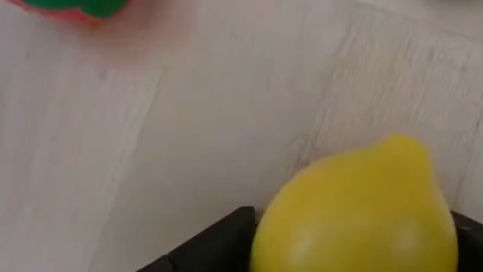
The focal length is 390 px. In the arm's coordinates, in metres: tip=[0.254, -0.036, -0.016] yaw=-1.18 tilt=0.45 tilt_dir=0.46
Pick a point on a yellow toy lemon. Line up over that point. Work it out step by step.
Yellow toy lemon: at (355, 249)
Spot straight below the gripper: (334, 223)
Offset right in the image ~ 0.001 m
Offset up in the image ~ -0.002 m
Image right, in the arm's axes = (cos(yaw), sin(yaw)) = (cos(-1.18), sin(-1.18)) = (0.381, -0.925)
Image up, in the arm's axes = (-sin(yaw), cos(yaw)) = (0.925, 0.381)
Move = offset right * image right + offset up * image up = 0.001 * (0.381, -0.925) + (-0.002) * (0.925, 0.381) = (-0.001, -0.002) m
Target = tip + move = (0.254, -0.036) + (-0.001, -0.002) = (0.253, -0.038) m
Distance to move = sqrt((-0.001)**2 + (-0.002)**2) = 0.002 m
Already lined up (within 0.02 m)? 0.002 < 0.02, so yes
